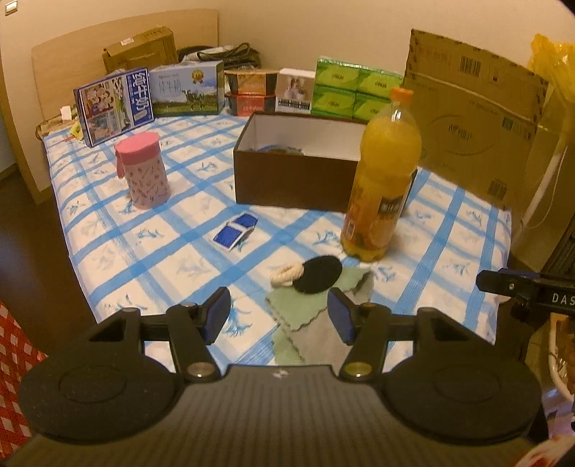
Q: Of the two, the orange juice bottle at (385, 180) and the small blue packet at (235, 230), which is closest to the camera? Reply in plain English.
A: The orange juice bottle is nearer the lens.
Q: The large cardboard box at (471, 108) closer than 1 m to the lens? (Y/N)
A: Y
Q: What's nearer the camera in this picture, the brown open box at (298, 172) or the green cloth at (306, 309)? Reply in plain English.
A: The green cloth sits closer.
